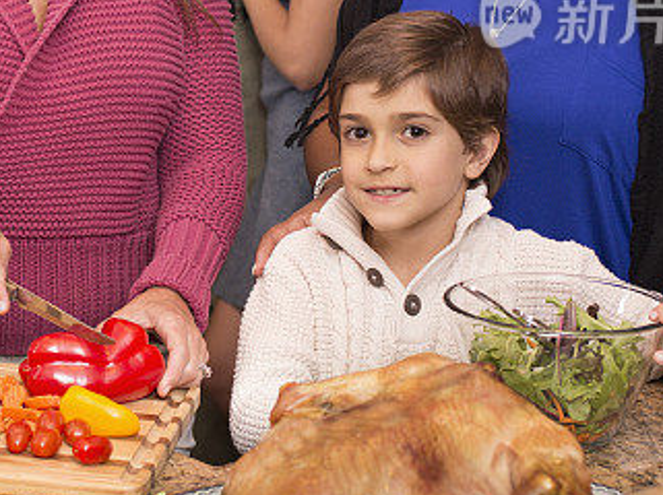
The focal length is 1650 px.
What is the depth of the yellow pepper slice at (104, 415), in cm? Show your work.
Edge pixels: (60, 397), (138, 434)
Physical size ≈ 6.6 cm
Size in pixels = sqrt((138 - 60)^2 + (434 - 397)^2) = 86 px
Distance = focal length * physical size / size in pixels = 1650 * 6.6 / 86 = 126.6 cm
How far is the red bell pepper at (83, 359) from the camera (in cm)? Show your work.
Edge pixels: (20, 364), (163, 373)
Physical size ≈ 11.6 cm
Size in pixels = sqrt((163 - 20)^2 + (373 - 364)^2) = 143 px
Distance = focal length * physical size / size in pixels = 1650 * 11.6 / 143 = 133.8 cm
